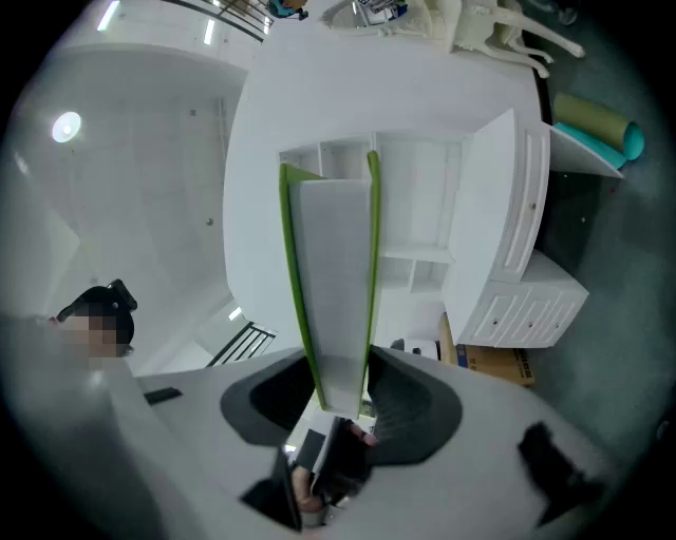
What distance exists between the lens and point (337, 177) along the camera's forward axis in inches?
42.52

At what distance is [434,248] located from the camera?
3.360 feet

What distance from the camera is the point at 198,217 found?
296.1cm

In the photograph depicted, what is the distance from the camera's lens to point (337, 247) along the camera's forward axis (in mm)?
72

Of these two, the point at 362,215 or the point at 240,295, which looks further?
the point at 240,295

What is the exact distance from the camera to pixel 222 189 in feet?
11.115

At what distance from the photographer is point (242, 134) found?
45.13 inches

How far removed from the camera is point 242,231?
67.73 inches

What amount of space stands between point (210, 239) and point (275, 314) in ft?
9.424

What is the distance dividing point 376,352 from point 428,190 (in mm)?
1146

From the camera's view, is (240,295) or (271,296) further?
(240,295)

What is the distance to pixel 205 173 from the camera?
9.500 feet

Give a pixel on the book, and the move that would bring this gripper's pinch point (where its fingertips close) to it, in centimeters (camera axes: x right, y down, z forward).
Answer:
(332,284), offset (0.3, -4.5, -2.7)

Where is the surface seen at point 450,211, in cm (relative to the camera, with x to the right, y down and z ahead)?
(74.6, -38.0, 91.1)

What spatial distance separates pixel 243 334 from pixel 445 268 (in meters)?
3.461

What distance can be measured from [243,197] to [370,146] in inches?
53.61

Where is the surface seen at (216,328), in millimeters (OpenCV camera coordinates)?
(-2842, 1402, 3019)
